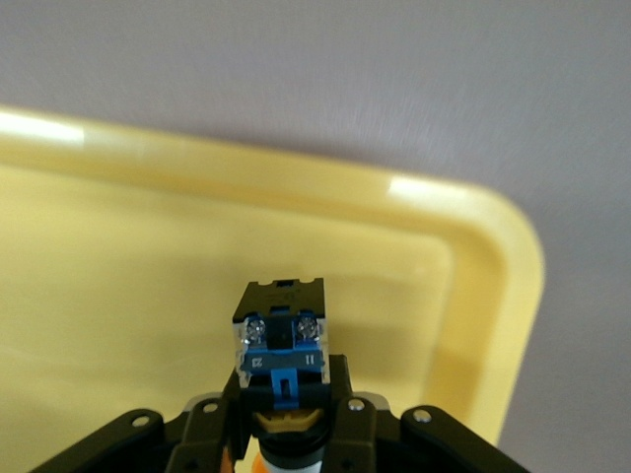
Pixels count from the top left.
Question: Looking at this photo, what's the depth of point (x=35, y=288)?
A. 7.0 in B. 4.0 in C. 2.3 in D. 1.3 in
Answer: A

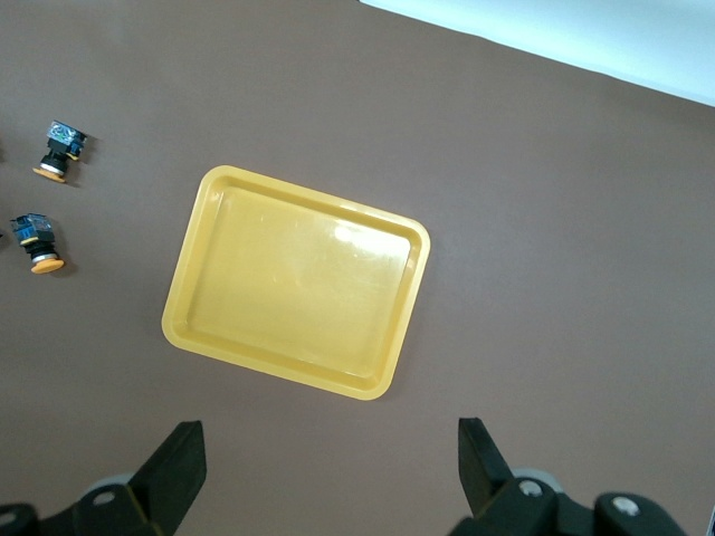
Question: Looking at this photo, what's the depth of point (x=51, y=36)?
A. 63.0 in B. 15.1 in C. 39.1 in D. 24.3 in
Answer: D

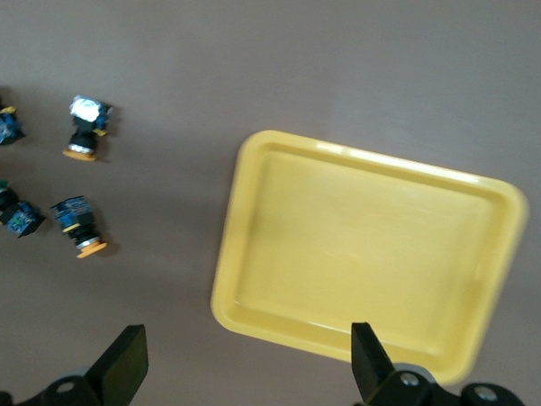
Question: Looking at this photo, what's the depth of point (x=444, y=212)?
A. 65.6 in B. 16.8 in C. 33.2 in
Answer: B

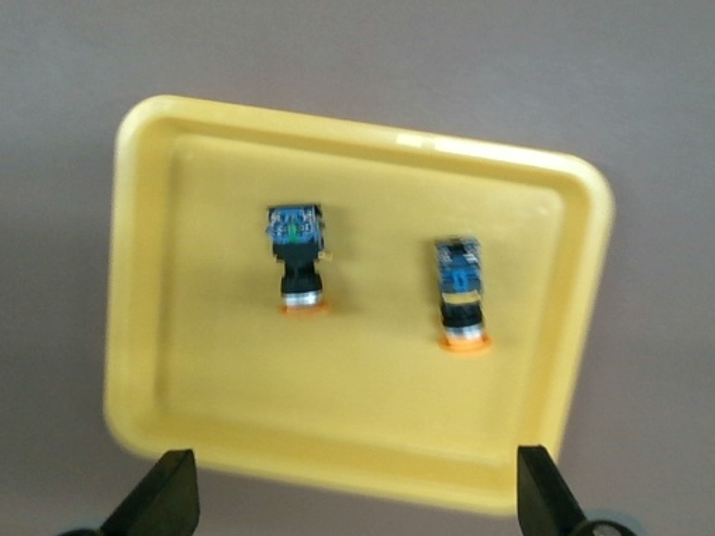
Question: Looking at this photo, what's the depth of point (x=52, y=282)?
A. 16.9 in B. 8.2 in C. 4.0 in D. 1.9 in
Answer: A

